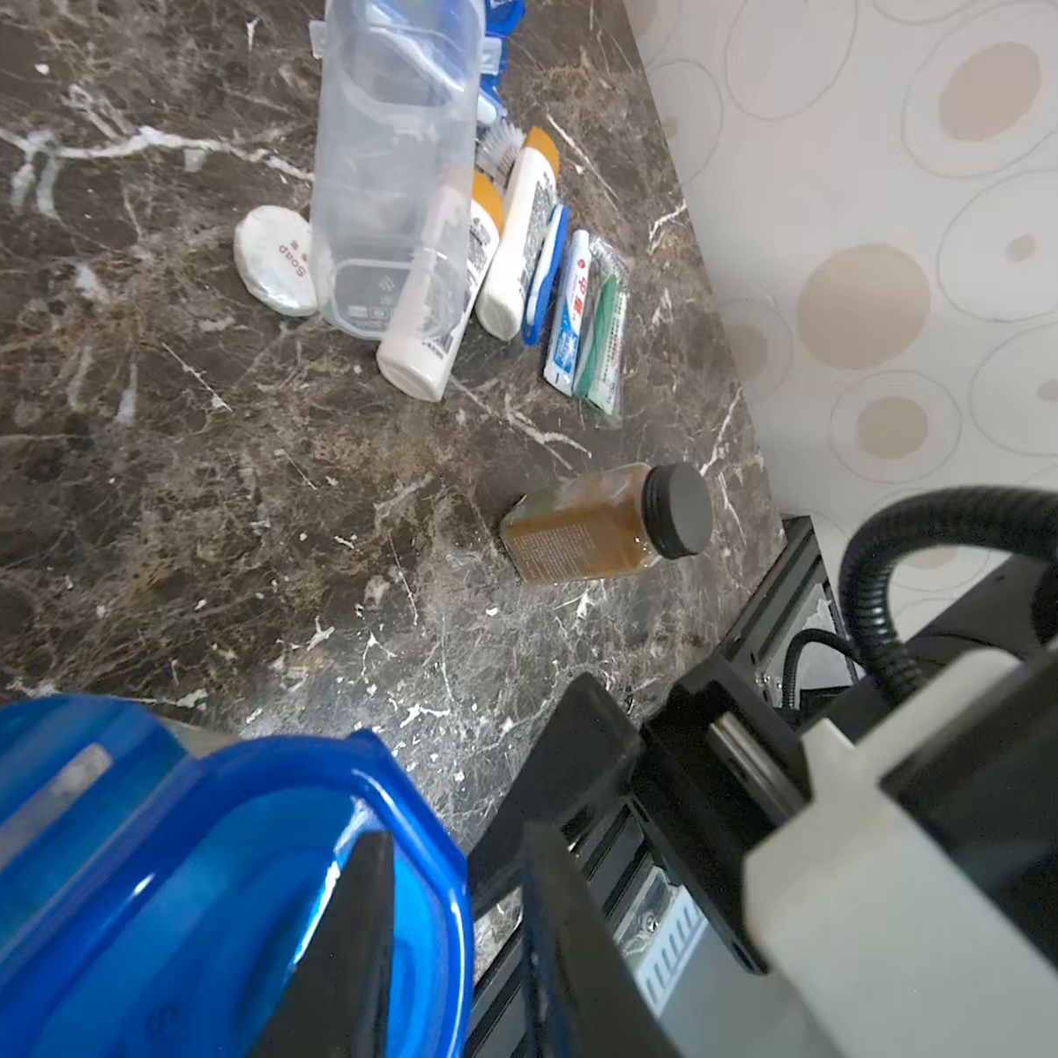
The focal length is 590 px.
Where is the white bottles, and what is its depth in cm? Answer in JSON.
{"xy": [520, 234], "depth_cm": 34.3}
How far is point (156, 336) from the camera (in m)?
0.237
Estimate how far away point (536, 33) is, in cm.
43.5
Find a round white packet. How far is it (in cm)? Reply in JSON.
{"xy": [277, 260], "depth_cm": 26.2}
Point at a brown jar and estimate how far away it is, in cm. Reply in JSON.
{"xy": [589, 534], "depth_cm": 29.9}
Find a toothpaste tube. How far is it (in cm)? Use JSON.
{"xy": [569, 309], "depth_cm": 39.5}
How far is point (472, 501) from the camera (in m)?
0.335
